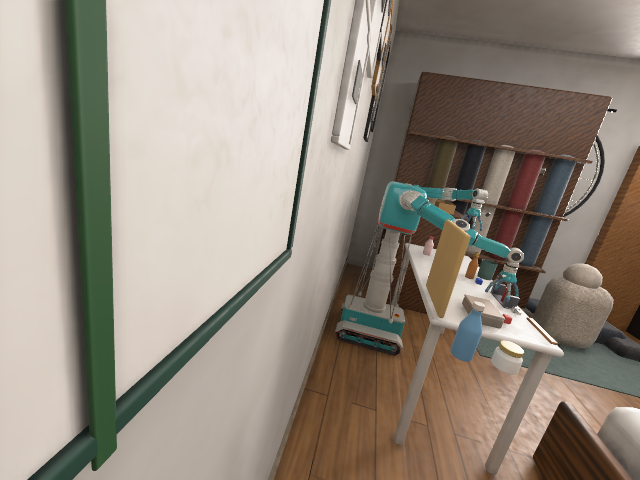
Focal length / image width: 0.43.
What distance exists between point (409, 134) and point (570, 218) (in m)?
2.07

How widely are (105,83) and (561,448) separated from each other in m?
1.97

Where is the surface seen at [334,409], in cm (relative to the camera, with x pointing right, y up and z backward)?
(7.8, -91.7, -156.7)

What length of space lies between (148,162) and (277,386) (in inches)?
33.07

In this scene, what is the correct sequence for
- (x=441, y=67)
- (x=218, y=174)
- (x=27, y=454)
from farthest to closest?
(x=441, y=67)
(x=218, y=174)
(x=27, y=454)

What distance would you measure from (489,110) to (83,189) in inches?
135.12

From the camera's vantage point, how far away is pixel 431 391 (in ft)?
6.00

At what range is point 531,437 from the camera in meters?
1.62

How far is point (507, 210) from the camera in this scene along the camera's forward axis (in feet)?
9.62

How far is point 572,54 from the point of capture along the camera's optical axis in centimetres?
287.6

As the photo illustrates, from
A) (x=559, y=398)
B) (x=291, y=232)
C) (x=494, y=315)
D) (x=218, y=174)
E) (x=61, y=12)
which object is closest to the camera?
(x=61, y=12)

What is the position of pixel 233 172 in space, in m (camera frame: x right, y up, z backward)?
(-0.081, 0.063, -0.271)

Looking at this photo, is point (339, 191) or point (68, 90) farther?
point (339, 191)

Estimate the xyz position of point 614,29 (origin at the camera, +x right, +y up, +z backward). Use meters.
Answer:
(2.441, 1.744, -2.400)

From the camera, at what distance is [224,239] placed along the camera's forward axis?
283mm

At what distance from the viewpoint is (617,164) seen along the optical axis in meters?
3.02

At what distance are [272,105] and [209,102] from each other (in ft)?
0.41

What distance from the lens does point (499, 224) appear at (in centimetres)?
301.3

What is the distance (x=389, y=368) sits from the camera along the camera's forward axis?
1968mm

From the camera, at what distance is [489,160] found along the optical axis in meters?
2.91

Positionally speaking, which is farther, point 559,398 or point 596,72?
point 596,72

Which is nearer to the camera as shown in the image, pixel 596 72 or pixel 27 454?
pixel 27 454

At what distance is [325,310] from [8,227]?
6.816 feet
